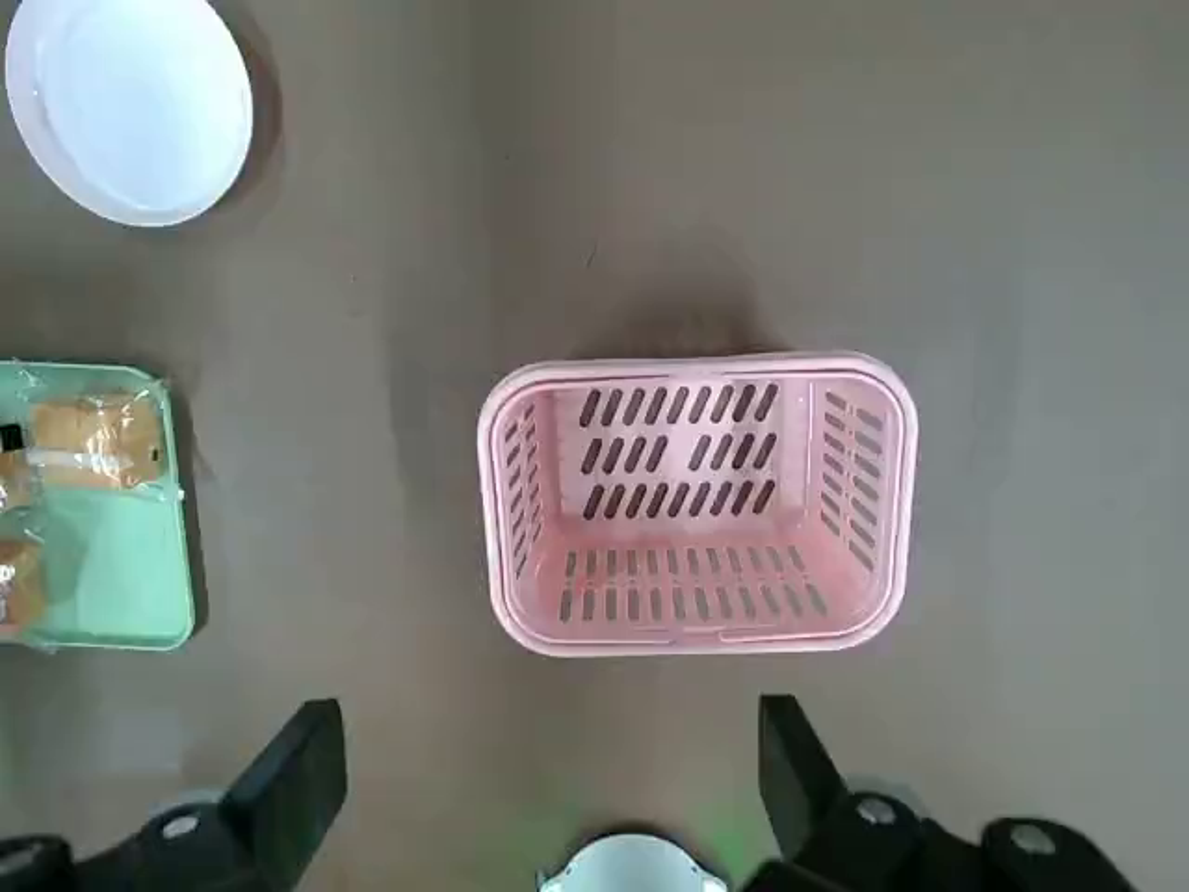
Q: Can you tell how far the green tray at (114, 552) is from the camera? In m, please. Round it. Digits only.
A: 0.65
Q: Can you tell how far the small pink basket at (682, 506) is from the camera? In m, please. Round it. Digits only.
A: 0.62
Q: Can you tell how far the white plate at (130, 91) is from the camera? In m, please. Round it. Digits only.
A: 0.54
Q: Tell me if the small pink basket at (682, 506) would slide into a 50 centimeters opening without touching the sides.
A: yes
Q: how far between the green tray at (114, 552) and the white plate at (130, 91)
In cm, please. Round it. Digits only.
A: 39
